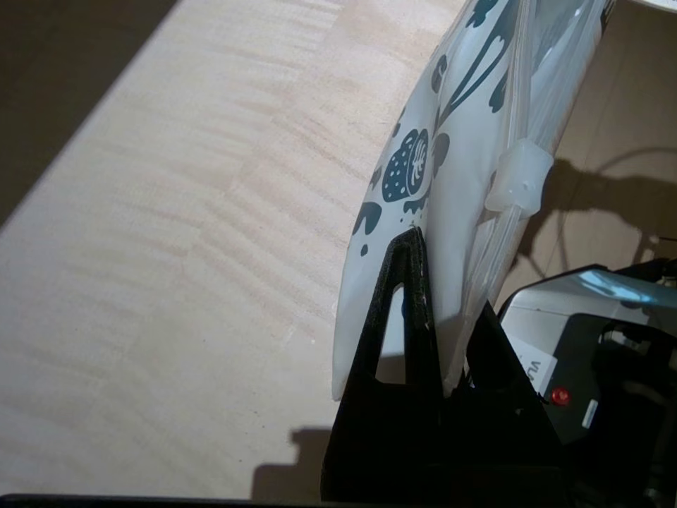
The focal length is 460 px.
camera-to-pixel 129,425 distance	7.4in
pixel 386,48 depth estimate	9.3in
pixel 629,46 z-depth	42.9in
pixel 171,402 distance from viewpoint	7.5in
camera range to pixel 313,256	8.1in
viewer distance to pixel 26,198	8.8in
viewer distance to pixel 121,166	8.9in
